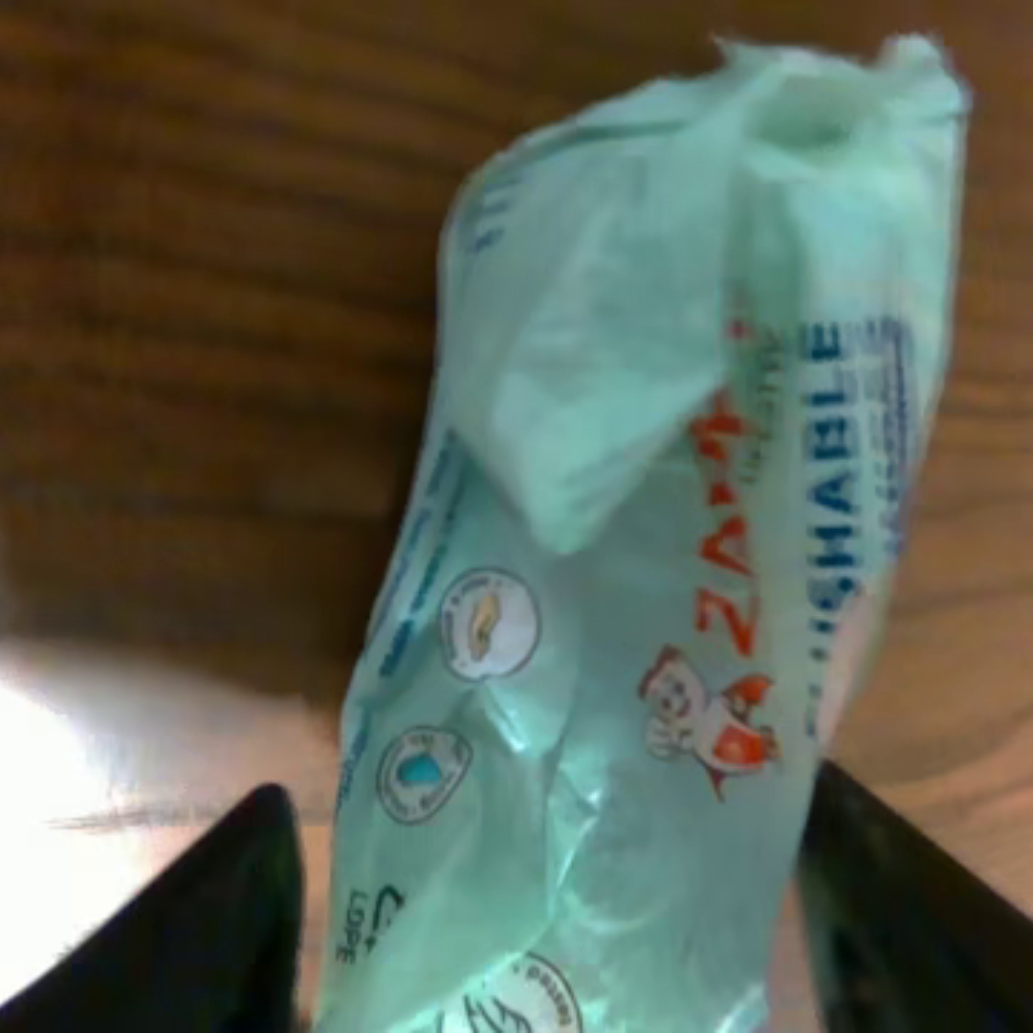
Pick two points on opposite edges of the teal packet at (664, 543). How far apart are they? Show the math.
Real size ~ 4.6 cm
Opposite edges: (413, 491), (888, 591)
Apparent size = sqrt((888 - 413)**2 + (591 - 491)**2) = 485 px
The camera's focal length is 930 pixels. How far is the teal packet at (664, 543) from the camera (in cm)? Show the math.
Depth = focal length * real size / apparent size = 930 * 4.6 / 485 = 8.8 cm
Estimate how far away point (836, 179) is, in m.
0.088
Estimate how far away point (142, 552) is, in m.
0.096
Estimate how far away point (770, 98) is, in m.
0.091
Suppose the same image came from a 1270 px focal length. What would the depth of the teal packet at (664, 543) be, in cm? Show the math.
Depth = focal length * real size / apparent size = 1270 * 4.6 / 485 = 12.0 cm
